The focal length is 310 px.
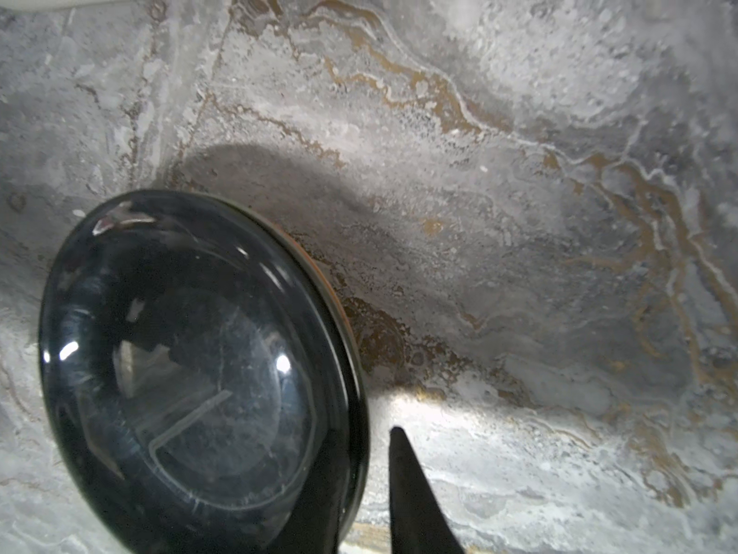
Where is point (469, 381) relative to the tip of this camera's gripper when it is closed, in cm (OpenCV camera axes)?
(4.3, -0.8, 3.3)

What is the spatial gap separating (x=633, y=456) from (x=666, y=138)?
107 millimetres

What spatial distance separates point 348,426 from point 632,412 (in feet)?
0.343

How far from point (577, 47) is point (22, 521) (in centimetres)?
39.7

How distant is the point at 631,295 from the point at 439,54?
109 millimetres

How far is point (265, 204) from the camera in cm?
14.1

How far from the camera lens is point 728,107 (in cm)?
9.9

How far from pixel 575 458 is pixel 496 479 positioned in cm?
3.1

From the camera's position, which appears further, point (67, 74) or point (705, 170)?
point (67, 74)

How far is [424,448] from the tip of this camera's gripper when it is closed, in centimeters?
5.3

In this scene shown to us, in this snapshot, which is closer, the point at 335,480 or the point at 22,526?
the point at 335,480

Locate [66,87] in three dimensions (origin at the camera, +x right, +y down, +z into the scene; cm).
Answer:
(-16.1, -9.5, 16.1)

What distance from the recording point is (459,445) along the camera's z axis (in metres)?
0.133

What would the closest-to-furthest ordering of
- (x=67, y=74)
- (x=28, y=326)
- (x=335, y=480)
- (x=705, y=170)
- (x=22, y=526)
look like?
(x=335, y=480) → (x=705, y=170) → (x=67, y=74) → (x=28, y=326) → (x=22, y=526)

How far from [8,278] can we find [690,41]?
345 millimetres

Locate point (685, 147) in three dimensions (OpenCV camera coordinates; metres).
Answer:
(0.105, -0.040, 0.103)

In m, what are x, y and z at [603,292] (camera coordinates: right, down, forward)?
(0.085, 0.005, 0.114)

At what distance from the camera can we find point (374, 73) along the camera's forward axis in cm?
12.4

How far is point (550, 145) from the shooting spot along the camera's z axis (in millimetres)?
112

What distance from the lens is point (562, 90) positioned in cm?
10.9

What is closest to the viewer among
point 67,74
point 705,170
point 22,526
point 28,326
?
point 705,170

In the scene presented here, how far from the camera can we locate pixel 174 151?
150mm

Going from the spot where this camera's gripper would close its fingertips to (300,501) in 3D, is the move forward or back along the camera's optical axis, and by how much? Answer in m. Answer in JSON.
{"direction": "back", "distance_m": 0.028}

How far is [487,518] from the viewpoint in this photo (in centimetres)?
13.4

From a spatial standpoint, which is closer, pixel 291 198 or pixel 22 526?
pixel 291 198

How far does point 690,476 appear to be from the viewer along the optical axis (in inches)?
4.49

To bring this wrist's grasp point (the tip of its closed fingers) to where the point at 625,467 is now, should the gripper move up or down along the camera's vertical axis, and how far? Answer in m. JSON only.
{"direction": "down", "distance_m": 0.019}
